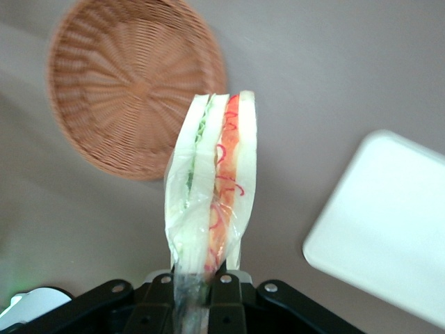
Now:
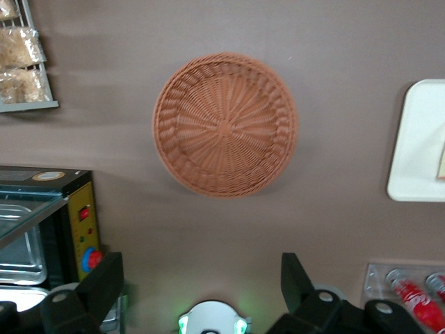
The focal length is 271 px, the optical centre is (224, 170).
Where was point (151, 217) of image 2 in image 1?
[25, 161]
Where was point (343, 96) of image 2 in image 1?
[293, 113]
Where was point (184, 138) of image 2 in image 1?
[91, 82]
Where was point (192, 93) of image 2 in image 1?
[121, 31]
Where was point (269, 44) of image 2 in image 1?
[231, 13]
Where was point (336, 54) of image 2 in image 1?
[303, 59]
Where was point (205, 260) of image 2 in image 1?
[70, 239]
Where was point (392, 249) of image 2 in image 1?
hidden
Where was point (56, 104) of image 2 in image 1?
out of view
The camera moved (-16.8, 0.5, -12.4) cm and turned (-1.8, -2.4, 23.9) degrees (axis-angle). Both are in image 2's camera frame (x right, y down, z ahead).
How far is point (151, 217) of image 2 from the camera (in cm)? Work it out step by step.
In image 1: (25, 161)
Lens distortion: small
With the camera's turn undone = (25, 161) rotated by (1.8, 2.4, -23.9) degrees = (53, 230)
Shift in x = 53 − 151 = -98 px
Pixels from centre = 53 − 224 = -171 px
Depth = (focal length × move right − pixels from centre × move ahead) / shift = (271 × (-16.8) − (-171) × (-12.4)) / (-98) = (-4552.8 − 2120.4) / (-98) = -6673.2 / (-98) = 68.1 cm
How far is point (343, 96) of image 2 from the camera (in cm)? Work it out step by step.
In image 1: (293, 113)
Lens distortion: small
With the camera's turn undone = (293, 113) rotated by (1.8, 2.4, -23.9) degrees = (274, 78)
Shift in x = 274 − 343 = -69 px
Pixels from centre = 274 − 224 = 50 px
Depth = (focal length × move right − pixels from centre × move ahead) / shift = (271 × (-16.8) − 50 × (-12.4)) / (-69) = (-4552.8 − (-620)) / (-69) = -3932.8 / (-69) = 57.0 cm
